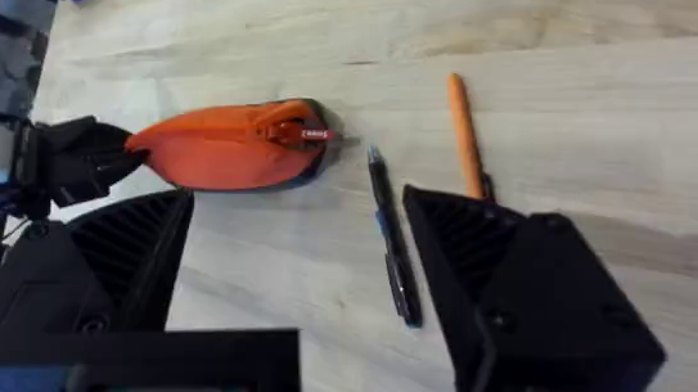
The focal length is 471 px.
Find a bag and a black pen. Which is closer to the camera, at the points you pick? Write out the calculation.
Bag: pixel (223, 148), depth ≈ 41.9 cm
Black pen: pixel (392, 238), depth ≈ 36.3 cm
Depths: 36.3 < 41.9
Closer: black pen
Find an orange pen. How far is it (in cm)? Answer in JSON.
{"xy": [464, 135], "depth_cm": 34.0}
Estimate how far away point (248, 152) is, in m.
0.404
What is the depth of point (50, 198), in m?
0.466
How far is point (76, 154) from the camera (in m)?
0.482
